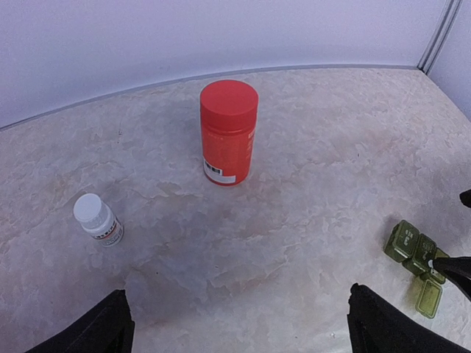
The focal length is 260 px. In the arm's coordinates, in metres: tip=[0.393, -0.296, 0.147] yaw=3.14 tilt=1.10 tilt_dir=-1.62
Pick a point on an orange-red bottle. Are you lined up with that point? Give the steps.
Orange-red bottle: at (229, 101)
Going straight down, the gripper lands at: (227, 326)
Gap right in the picture: about -0.003 m
Gap up in the picture: about 0.165 m
Picture right, in the arm's axes = (cos(yaw), sin(yaw)) = (cos(3.14), sin(3.14)) = (-1.000, 0.002)
Picture up, in the arm's axes = (-sin(yaw), cos(yaw)) = (-0.002, -1.000)
Move = gap right * picture right + gap up * picture up = -0.003 * (-1.000, 0.002) + 0.165 * (-0.002, -1.000) = (0.003, -0.165) m
Goal = tip + move = (0.393, -0.296) + (0.003, -0.165) = (0.396, -0.461) m
Length of the move = sqrt(0.003^2 + (-0.165)^2) = 0.165 m
Lined up (within 0.02 m)? 0.165 >= 0.02, so no
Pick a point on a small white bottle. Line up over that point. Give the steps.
Small white bottle: at (93, 215)
Going straight down, the gripper lands at: (227, 326)
Gap right in the picture: about -0.117 m
Gap up in the picture: about 0.079 m
Picture right, in the arm's axes = (cos(yaw), sin(yaw)) = (cos(3.14), sin(3.14)) = (-1.000, 0.002)
Picture up, in the arm's axes = (-sin(yaw), cos(yaw)) = (-0.002, -1.000)
Move = gap right * picture right + gap up * picture up = -0.117 * (-1.000, 0.002) + 0.079 * (-0.002, -1.000) = (0.117, -0.079) m
Goal = tip + move = (0.393, -0.296) + (0.117, -0.079) = (0.510, -0.375) m
Length of the move = sqrt(0.117^2 + (-0.079)^2) = 0.141 m
Already lined up (within 0.02 m)? 0.141 >= 0.02, so no
